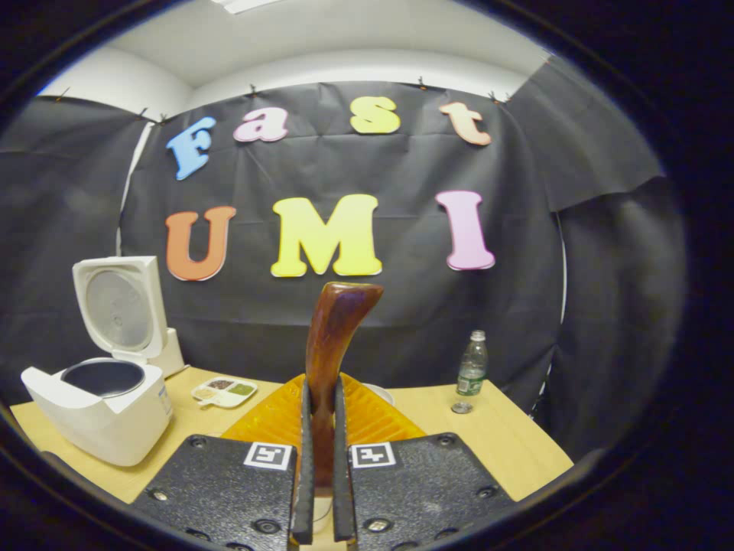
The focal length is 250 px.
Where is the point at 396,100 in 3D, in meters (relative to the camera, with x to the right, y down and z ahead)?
(0.184, -0.877, 0.837)

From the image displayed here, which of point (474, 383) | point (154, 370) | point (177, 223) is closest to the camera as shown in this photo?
point (154, 370)

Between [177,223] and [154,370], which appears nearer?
[154,370]

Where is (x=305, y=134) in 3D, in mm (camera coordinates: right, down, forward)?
(-215, -648, 822)

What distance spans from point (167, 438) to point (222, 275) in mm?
633

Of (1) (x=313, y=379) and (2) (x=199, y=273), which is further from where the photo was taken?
(2) (x=199, y=273)

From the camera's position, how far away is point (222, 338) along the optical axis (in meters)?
0.724

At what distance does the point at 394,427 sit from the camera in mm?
83

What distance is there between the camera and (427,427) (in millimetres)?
437

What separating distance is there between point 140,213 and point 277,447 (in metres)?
1.118

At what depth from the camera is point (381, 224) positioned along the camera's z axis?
2.655 ft

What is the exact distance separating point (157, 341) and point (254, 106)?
3.800 feet

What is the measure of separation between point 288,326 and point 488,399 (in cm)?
66.8

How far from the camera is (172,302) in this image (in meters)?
0.679

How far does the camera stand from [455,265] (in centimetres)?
77.9

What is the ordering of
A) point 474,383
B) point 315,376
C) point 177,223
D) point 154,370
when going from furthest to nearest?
point 177,223
point 474,383
point 154,370
point 315,376

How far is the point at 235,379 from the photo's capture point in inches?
23.83

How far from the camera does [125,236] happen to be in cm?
62.7

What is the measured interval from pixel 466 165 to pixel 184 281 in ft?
3.790

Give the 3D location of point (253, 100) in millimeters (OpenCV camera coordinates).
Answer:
(-480, -972, 806)

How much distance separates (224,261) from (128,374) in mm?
569

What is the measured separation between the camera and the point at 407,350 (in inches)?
30.14

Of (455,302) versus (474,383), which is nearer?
(474,383)
